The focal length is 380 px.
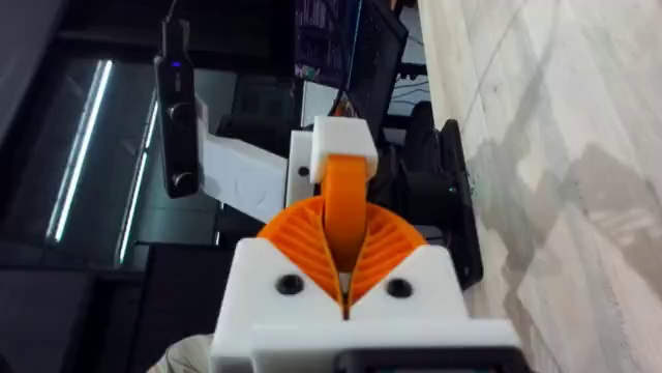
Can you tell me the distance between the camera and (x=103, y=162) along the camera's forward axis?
2.985m

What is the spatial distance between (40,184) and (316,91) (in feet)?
6.988

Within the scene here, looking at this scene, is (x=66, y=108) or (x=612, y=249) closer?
(x=612, y=249)

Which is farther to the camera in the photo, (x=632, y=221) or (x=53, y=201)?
(x=53, y=201)

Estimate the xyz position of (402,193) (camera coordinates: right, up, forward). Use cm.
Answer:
(7.3, -1.4, 40.8)

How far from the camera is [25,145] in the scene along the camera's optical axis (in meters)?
2.743

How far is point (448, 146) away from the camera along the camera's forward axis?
45.8cm

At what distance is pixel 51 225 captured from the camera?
2719 millimetres

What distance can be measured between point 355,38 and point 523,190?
2.919ft

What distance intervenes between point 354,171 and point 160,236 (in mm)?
3246

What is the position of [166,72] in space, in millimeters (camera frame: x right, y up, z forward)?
(-131, 84, 293)

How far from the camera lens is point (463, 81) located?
45.3cm

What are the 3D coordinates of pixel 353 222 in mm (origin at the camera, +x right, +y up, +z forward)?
(7, -16, 149)

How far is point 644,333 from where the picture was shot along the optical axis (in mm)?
196

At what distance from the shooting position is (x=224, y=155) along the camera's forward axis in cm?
31.5

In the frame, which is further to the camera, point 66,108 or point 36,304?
point 66,108

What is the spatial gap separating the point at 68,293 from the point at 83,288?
0.066m

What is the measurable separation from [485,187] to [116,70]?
11.848 feet

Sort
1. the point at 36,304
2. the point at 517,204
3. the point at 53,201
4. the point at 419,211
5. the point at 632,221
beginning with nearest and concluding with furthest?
the point at 632,221, the point at 517,204, the point at 419,211, the point at 36,304, the point at 53,201

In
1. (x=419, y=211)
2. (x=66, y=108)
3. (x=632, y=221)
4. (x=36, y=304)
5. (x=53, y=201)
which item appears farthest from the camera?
(x=66, y=108)

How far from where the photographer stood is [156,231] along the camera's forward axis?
9.989ft

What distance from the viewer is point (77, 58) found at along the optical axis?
3.135 m

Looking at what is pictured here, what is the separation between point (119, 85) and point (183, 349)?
9.686ft
